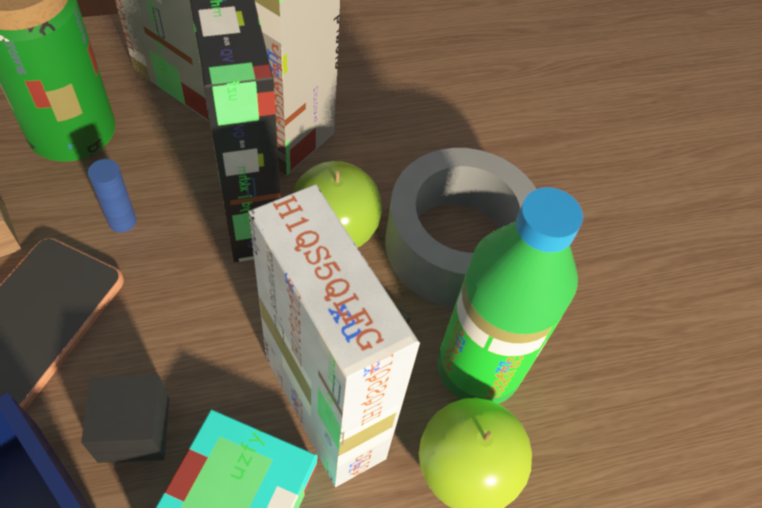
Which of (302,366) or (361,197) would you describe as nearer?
(302,366)

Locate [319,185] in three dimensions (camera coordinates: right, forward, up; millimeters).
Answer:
(-43, 517, 48)

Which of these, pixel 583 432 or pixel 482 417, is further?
pixel 583 432

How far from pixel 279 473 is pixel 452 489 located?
10.2 cm

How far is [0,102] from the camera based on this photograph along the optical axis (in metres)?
0.611

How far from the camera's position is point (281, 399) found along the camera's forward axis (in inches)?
19.50

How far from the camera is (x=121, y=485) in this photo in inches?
18.03

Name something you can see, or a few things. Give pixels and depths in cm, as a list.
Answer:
- bottle [512,298]: 39.1 cm
- box [330,332]: 33.1 cm

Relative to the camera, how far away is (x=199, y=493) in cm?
43.1

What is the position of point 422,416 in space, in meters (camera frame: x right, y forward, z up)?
(0.028, 0.497, -0.108)

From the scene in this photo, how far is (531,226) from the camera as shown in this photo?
1.175 feet

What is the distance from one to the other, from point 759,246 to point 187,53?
0.472 m

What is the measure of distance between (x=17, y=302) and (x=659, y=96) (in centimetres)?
55.7

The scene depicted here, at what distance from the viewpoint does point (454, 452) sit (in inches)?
16.78

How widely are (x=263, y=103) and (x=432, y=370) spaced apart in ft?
0.710

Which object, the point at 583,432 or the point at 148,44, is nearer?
the point at 583,432

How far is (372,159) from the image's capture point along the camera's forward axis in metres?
0.610

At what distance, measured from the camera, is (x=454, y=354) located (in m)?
0.472
